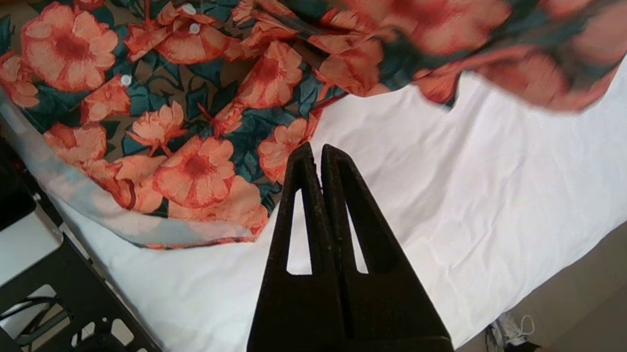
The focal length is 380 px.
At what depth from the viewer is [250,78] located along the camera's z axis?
471mm

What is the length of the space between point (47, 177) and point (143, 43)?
0.630 feet

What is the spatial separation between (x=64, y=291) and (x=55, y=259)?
3.7 cm

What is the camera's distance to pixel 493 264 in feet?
1.93

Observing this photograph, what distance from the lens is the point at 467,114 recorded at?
57.9 cm

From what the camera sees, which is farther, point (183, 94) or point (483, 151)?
point (483, 151)

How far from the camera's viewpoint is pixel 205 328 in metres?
0.47

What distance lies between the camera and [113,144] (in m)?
0.41

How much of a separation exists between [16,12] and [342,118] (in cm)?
40.5

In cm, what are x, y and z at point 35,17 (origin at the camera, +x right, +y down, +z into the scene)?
(-30.8, -17.6, 39.5)

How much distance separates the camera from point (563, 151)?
63.7 cm

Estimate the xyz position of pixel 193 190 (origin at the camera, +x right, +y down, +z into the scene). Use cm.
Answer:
(-14.4, 1.8, 44.5)

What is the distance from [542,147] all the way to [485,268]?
21.8cm

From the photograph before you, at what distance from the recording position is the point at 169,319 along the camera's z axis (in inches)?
18.04

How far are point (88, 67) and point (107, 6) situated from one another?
0.07m

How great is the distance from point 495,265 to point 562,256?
13.6cm

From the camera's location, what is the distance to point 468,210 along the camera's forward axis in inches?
22.80

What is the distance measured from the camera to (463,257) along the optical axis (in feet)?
1.89

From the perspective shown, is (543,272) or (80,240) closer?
(80,240)

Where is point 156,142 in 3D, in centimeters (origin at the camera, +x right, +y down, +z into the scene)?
(-18.5, -4.0, 43.4)

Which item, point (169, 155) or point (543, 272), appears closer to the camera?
point (169, 155)
